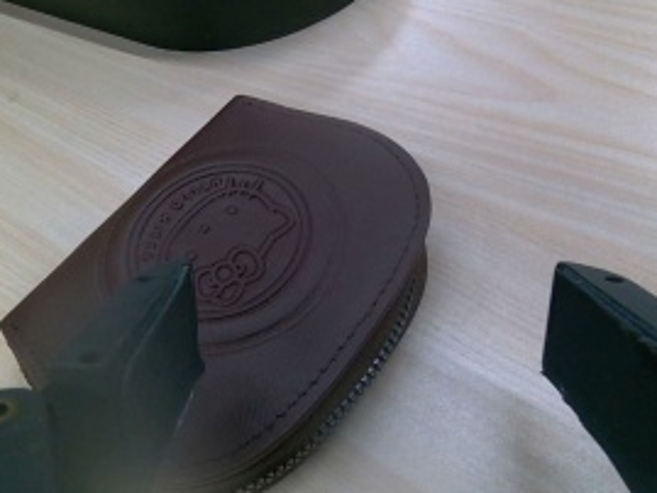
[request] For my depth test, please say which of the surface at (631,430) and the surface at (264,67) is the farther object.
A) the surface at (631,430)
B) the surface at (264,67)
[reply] B)
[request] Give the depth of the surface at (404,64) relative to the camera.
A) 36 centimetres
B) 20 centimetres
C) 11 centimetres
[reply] B)
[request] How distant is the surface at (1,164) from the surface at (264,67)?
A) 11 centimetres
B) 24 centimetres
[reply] A)
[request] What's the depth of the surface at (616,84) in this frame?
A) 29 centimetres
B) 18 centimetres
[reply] B)
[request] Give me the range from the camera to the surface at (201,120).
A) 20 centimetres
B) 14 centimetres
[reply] A)
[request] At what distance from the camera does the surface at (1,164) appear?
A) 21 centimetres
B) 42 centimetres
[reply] A)
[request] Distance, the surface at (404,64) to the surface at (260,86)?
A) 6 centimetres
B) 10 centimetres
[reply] A)
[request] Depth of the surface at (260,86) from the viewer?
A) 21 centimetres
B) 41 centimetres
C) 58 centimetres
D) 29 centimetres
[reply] A)
